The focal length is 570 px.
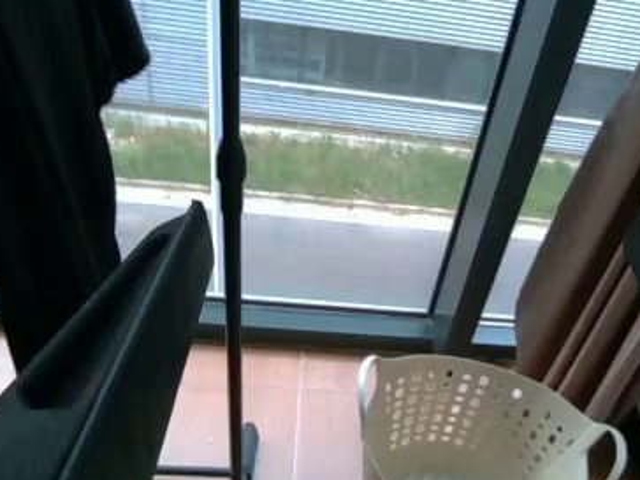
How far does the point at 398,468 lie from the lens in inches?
45.91

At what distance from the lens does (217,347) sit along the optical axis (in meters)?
1.490

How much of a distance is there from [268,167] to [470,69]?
0.473 meters

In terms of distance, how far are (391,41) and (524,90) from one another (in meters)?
0.267

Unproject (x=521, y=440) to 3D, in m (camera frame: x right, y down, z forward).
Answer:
(0.401, 0.402, 1.090)

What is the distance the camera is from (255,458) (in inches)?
49.63

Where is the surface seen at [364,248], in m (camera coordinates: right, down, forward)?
(0.114, 0.024, 1.450)

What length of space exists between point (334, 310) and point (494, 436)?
1.941 ft

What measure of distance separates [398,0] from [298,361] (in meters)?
0.900

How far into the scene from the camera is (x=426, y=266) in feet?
4.888

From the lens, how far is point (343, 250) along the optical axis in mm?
1453

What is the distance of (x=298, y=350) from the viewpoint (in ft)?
4.951

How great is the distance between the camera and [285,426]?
1.327m

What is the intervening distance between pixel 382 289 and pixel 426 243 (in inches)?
8.04

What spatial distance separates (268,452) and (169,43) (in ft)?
2.859

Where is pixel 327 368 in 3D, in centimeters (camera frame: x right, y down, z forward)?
(2.0, 33.5, 147.3)

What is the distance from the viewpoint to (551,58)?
35.61 inches

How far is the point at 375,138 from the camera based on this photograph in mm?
1207
